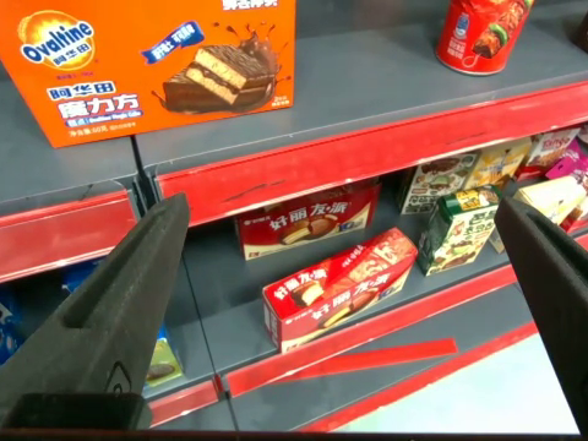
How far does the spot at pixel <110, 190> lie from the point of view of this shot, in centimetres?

28.6 cm

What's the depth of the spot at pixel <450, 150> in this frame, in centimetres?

37.7 cm

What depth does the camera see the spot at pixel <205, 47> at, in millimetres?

281 mm

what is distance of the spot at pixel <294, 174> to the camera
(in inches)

13.3 in

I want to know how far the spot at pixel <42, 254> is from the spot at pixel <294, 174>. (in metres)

0.193 m

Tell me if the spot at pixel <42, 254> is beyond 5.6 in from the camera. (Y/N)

Y

